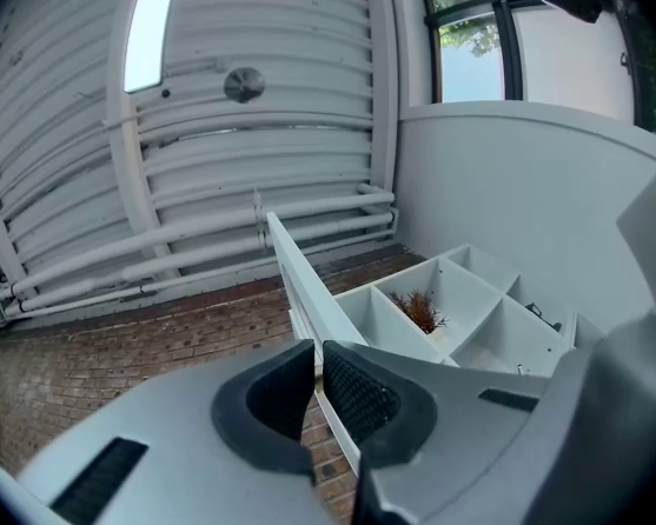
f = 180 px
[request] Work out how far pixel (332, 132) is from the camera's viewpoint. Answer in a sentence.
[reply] The camera is separated from pixel (332, 132) by 1.22 m.
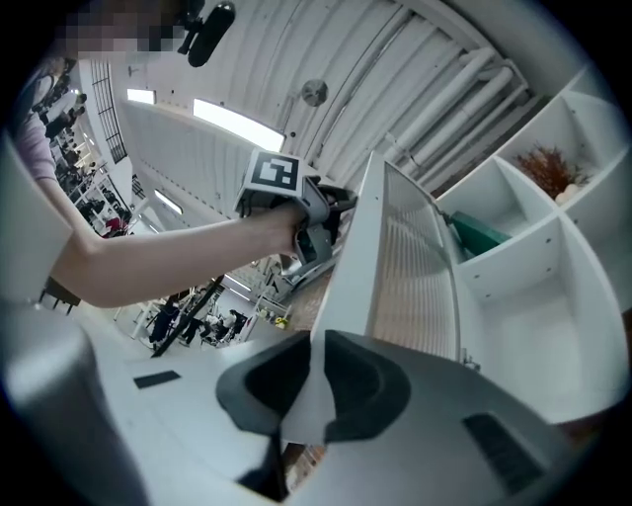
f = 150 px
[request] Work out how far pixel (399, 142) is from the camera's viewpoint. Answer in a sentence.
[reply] The camera is separated from pixel (399, 142) by 0.78 m.
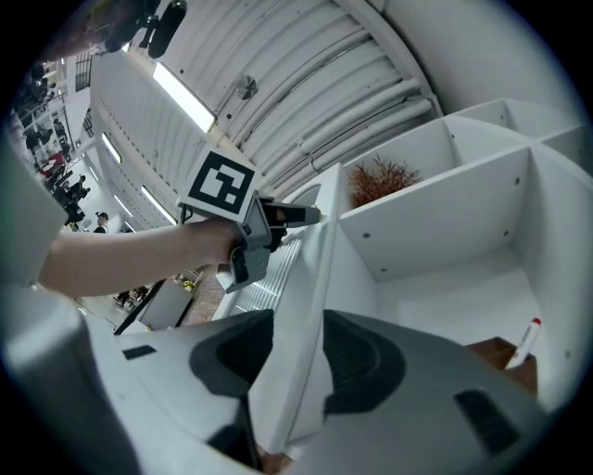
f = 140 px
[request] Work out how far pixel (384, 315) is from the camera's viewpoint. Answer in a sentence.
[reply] The camera is separated from pixel (384, 315) by 0.28 m.
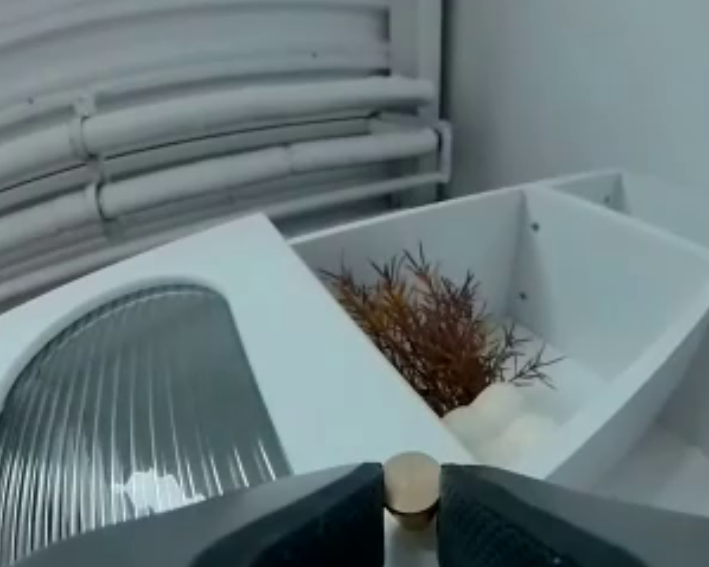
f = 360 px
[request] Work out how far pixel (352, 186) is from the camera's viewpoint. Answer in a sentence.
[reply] The camera is separated from pixel (352, 186) by 1.12 m.
